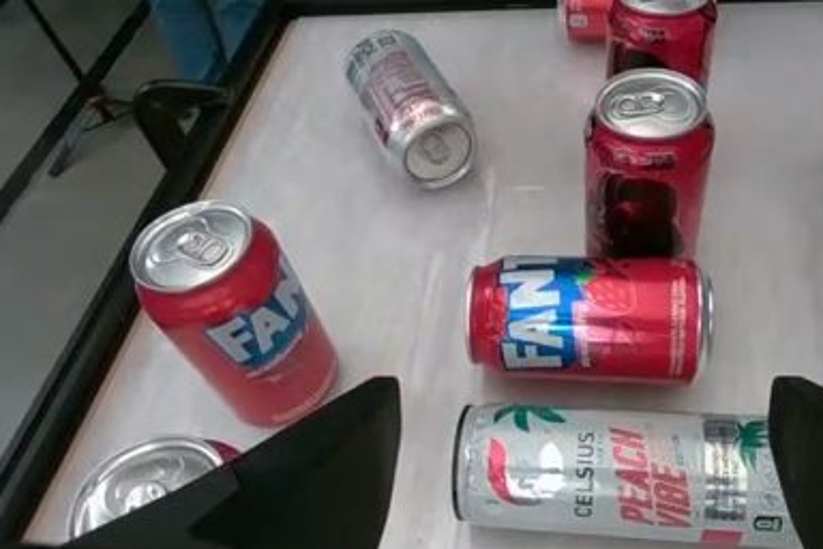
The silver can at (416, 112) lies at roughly 17.8 inches from the camera.
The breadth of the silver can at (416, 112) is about 2.3 inches.
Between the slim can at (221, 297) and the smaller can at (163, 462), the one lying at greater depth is the slim can.
